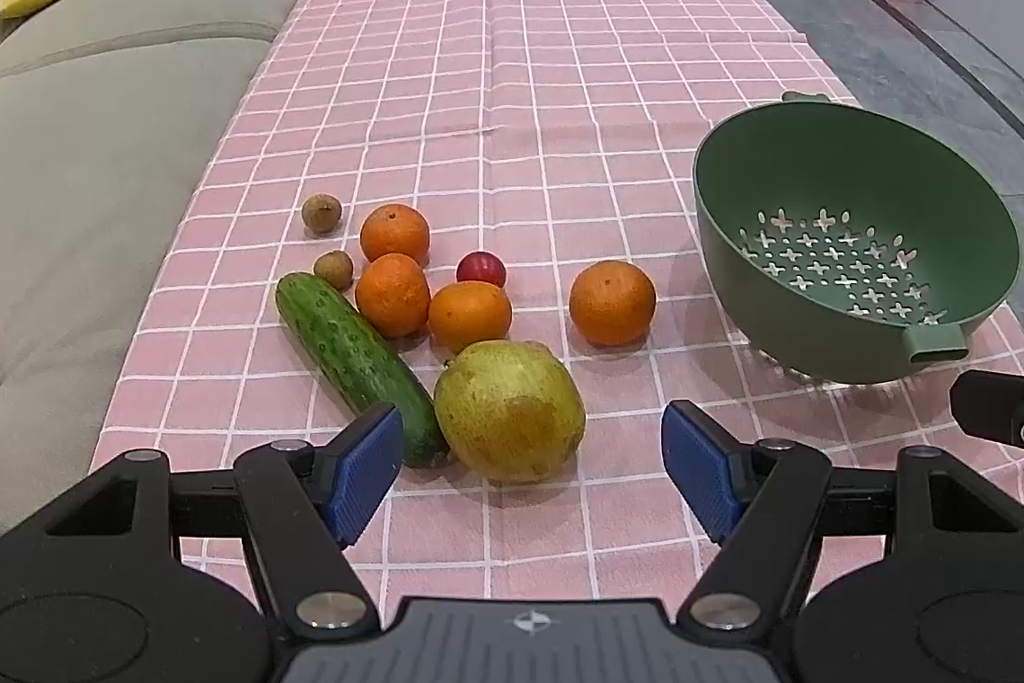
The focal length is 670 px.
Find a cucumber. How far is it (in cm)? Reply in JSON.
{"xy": [349, 351], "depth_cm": 32.1}
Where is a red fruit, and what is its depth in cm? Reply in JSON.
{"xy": [480, 266], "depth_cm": 38.5}
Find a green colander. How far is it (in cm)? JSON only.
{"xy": [859, 245], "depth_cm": 41.3}
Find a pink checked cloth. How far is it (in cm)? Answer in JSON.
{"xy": [525, 79], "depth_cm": 58.9}
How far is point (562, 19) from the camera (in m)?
0.689
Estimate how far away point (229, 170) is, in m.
0.512
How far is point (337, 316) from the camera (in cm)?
33.7
